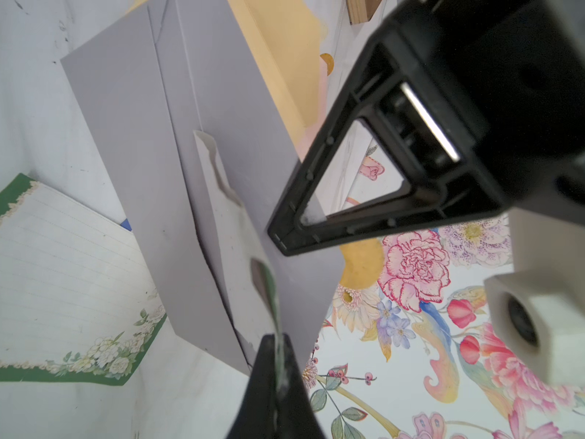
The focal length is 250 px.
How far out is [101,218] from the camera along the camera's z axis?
18.2cm

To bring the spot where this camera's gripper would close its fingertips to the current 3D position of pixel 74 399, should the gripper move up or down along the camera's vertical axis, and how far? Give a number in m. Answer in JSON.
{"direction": "down", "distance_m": 0.102}

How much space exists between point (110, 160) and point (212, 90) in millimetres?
113

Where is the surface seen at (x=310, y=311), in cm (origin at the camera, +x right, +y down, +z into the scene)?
(0.8, 4.1, 12.2)

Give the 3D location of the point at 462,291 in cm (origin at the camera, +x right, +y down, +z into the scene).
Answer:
(29.9, 11.8, 46.4)

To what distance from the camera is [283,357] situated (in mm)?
83

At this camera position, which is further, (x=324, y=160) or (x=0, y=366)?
(x=0, y=366)

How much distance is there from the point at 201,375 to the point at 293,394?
334 millimetres

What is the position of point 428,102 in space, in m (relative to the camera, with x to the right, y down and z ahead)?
(0.037, -0.030, 0.070)

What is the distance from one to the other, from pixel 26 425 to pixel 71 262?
130 mm

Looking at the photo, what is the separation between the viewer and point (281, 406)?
6.5 centimetres

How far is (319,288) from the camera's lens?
11.6cm

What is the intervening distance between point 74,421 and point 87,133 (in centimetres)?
24.0

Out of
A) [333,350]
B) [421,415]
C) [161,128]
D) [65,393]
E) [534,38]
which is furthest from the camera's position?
[333,350]

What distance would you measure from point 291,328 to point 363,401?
44.3cm

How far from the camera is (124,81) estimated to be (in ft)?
0.407

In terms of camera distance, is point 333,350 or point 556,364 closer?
point 556,364

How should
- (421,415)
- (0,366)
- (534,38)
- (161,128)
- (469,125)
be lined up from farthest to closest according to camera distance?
(421,415) > (0,366) > (161,128) > (469,125) > (534,38)

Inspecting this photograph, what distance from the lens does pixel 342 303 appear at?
537 millimetres

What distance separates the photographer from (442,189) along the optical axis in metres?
0.078

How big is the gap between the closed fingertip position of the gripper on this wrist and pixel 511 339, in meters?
0.100

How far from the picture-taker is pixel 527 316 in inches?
4.03

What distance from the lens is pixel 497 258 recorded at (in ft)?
1.515

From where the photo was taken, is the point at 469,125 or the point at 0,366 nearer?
the point at 469,125

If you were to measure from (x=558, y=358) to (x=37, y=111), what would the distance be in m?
0.274

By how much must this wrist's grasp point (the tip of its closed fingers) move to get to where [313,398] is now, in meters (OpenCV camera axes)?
(0.047, 0.283, 0.405)

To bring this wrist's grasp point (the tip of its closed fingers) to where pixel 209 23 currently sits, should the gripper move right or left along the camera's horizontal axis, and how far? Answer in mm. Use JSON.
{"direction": "left", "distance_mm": 26}
